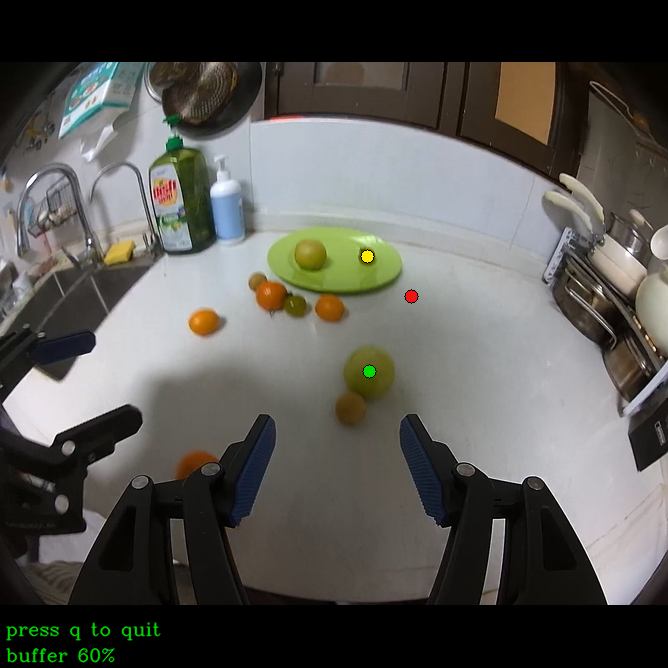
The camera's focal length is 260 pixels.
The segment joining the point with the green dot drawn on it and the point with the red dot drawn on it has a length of 199 mm.
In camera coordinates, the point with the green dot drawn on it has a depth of 229 mm.
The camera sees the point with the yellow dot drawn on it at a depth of 404 mm.
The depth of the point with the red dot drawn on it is 378 mm.
